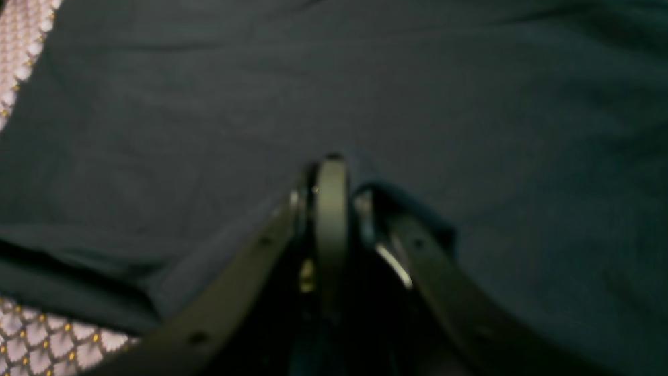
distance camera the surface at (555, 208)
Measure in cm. 20.8 centimetres
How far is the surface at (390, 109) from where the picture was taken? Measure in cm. 26.9 centimetres
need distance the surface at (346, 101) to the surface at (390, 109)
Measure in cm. 3.8 centimetres
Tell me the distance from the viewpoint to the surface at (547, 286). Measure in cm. 19.9 centimetres
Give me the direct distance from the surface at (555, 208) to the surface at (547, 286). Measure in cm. 4.5 centimetres
